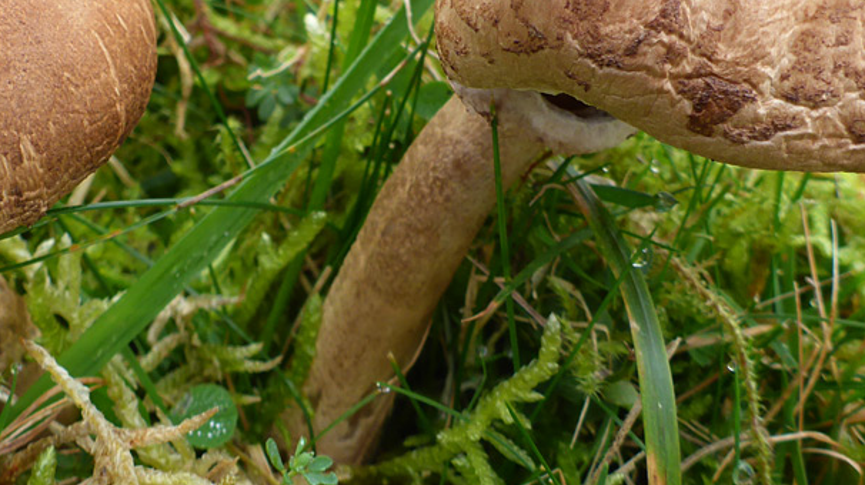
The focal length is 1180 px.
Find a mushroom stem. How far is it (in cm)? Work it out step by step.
Pixel: (421, 250)
Edges: (316, 441), (525, 93)
Apparent size = √((525 - 316)² + (441 - 93)²) = 406 px
Actual size ≈ 4.4 cm
Distance = focal length × actual size / apparent size = 1180 × 4.4 / 406 = 12.8 cm
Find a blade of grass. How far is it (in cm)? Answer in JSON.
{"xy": [211, 230], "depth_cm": 11.8}
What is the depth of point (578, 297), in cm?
13.3
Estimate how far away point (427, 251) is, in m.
0.124
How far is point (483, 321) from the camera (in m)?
0.137
